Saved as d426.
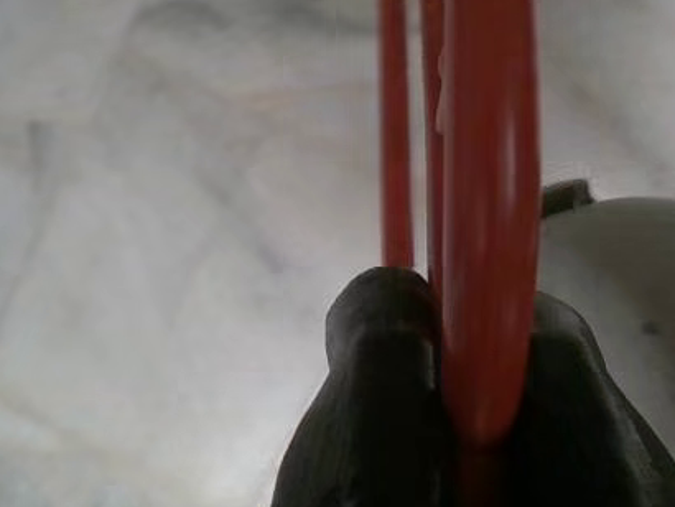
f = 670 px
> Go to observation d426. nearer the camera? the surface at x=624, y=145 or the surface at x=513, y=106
surface at x=513, y=106
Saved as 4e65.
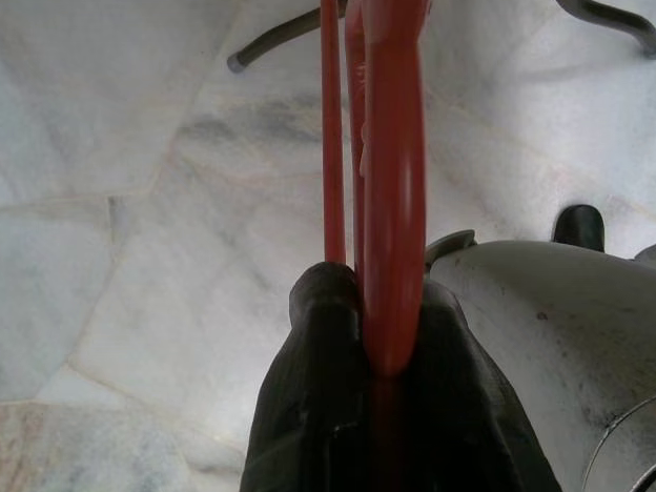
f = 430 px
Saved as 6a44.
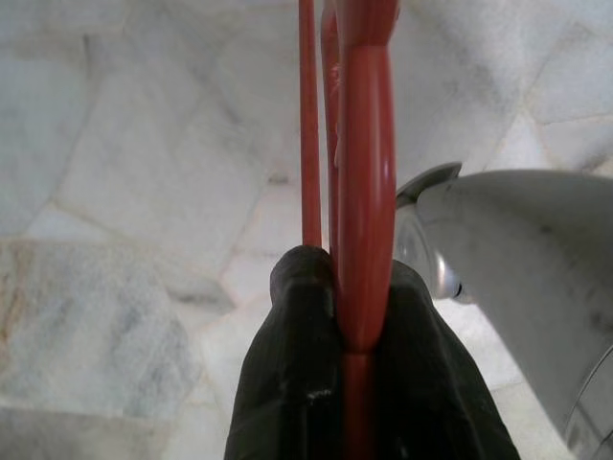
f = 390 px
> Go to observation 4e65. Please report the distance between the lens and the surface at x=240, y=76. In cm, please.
64.7
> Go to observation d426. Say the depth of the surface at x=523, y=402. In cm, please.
6.4
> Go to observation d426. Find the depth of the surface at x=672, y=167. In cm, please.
57.8
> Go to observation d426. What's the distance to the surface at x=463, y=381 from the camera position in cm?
6.3
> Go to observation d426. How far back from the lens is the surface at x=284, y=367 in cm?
67.9
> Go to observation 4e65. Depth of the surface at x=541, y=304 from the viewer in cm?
15.5
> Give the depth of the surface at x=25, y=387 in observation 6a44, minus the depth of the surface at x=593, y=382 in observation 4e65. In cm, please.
61.1
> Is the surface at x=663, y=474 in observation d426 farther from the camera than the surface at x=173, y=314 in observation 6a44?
no
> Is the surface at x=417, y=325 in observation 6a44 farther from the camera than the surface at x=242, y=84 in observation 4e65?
no
